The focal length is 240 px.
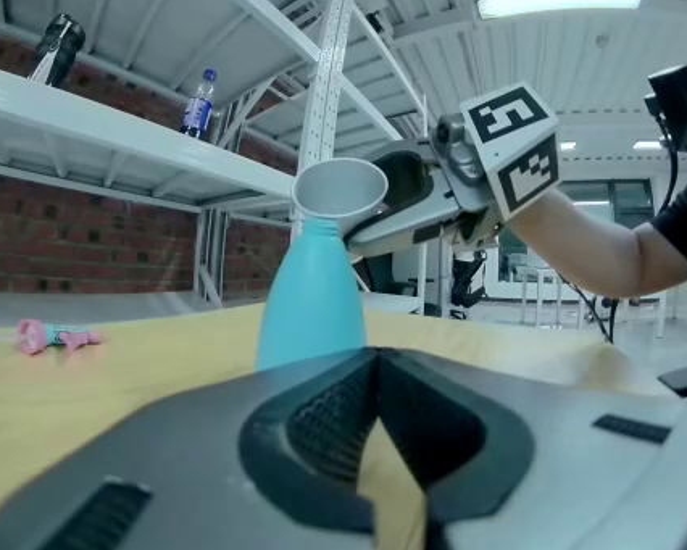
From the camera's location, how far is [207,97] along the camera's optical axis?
0.44m

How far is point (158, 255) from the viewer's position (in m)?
0.86

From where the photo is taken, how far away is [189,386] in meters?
0.19

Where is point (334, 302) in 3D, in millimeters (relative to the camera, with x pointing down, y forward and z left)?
(17, 155, 6)

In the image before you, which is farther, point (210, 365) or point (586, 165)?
point (586, 165)

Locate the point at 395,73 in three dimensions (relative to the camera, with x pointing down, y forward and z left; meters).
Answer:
(-1.042, 0.975, -0.246)

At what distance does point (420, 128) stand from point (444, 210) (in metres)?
3.12

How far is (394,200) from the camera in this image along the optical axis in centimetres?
24.8

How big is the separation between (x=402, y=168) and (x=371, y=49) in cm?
112.9

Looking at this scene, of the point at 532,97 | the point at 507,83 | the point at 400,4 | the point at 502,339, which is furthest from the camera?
the point at 507,83

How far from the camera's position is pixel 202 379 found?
0.20m

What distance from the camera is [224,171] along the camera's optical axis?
1.351 ft

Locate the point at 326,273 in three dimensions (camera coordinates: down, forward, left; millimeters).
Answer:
(-1, 156, 11)

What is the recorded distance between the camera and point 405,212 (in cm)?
18.3

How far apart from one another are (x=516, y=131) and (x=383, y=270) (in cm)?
187.1

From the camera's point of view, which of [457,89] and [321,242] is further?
[457,89]

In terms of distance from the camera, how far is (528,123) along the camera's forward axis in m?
0.12

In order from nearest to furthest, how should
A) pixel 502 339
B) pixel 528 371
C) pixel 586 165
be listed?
pixel 528 371
pixel 502 339
pixel 586 165

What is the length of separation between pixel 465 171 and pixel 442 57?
8.796 feet

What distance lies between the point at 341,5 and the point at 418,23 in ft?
4.70

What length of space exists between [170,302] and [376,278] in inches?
53.37

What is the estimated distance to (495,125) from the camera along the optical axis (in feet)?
0.45

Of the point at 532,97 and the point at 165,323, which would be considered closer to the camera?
the point at 532,97
